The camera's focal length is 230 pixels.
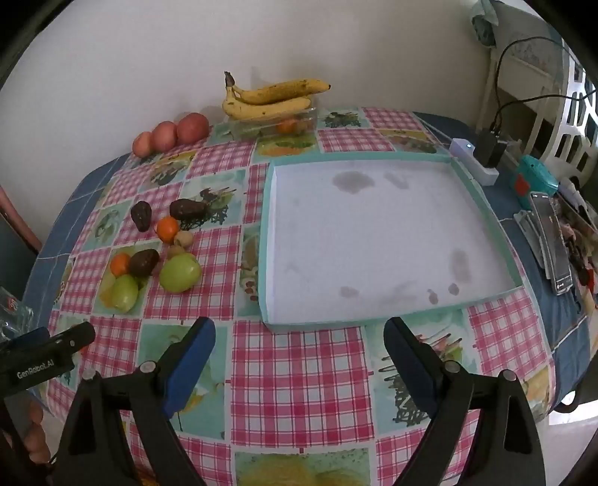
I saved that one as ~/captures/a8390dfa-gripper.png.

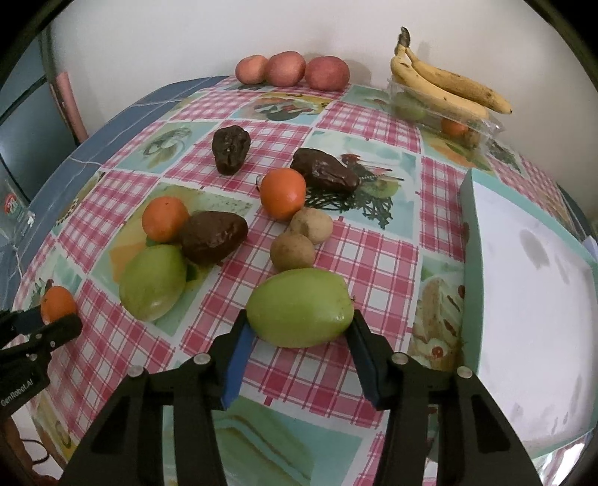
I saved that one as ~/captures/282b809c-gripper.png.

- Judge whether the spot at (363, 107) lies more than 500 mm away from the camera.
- no
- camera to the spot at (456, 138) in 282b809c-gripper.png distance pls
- approximately 242 mm
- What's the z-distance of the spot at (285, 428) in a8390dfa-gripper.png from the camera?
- approximately 152 mm
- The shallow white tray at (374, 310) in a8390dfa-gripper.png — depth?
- approximately 205 mm
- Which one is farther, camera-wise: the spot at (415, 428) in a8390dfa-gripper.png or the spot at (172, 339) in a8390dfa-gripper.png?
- the spot at (172, 339) in a8390dfa-gripper.png
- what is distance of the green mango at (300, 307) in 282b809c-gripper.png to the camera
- approximately 95 mm
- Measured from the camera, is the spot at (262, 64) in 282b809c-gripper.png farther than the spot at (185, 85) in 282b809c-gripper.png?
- no
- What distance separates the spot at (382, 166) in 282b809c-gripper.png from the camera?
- approximately 195 mm
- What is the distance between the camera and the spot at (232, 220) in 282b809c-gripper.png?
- approximately 136 mm
